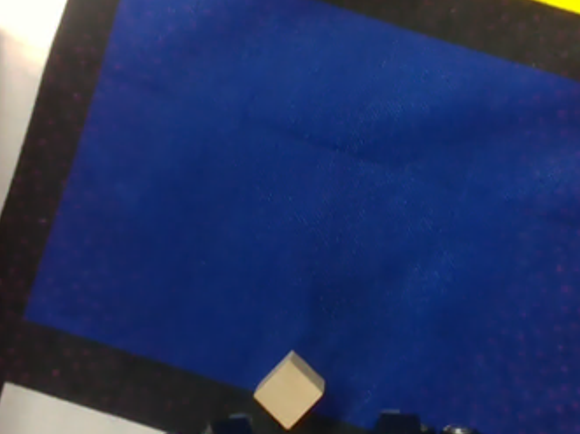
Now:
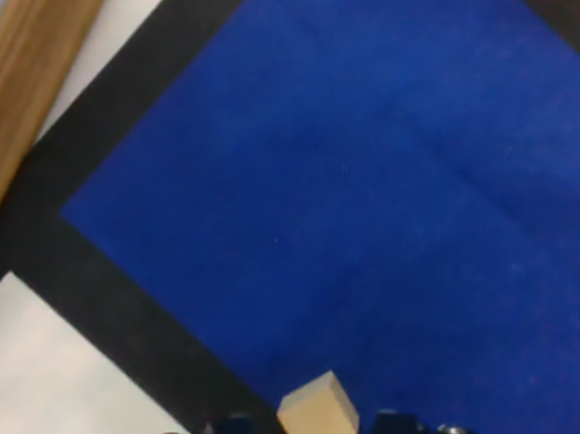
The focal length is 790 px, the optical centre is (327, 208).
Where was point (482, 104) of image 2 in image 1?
[312, 85]
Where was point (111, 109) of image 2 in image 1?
[29, 218]
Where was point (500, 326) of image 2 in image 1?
[405, 249]
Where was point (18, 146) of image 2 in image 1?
out of view
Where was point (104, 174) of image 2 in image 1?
[45, 271]
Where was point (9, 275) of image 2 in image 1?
[6, 385]
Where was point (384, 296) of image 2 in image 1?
[306, 267]
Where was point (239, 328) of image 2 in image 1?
[205, 343]
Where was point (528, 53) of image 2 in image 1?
[329, 32]
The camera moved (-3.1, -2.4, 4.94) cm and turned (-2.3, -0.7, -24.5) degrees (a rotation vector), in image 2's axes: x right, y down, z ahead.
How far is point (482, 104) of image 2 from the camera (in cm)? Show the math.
In image 1: (312, 85)
Lens distortion: small
Corrected for the turn = (312, 85) rotated by (2.3, 0.7, 24.5) degrees = (381, 60)
Shift in x = 381 - 482 = -101 px
Pixels from centre = 381 - 327 = 54 px
Depth = (focal length × move right - pixels from centre × move ahead) / shift = (790 × (-3.1) - 54 × 4.94) / (-101) = (-2449 - 266.76) / (-101) = -2715.76 / (-101) = 26.9 cm
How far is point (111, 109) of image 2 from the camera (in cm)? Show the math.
In image 1: (29, 218)
Lens distortion: small
Corrected for the turn = (29, 218) rotated by (2.3, 0.7, 24.5) degrees = (68, 65)
Shift in y = 65 - 109 = -44 px
Pixels from centre = 65 - 208 = -143 px
Depth = (focal length × move down - pixels from centre × move ahead) / shift = (790 × (-2.4) - (-143) × 4.94) / (-44) = (-1896 - (-706.42)) / (-44) = -1189.58 / (-44) = 27.0 cm
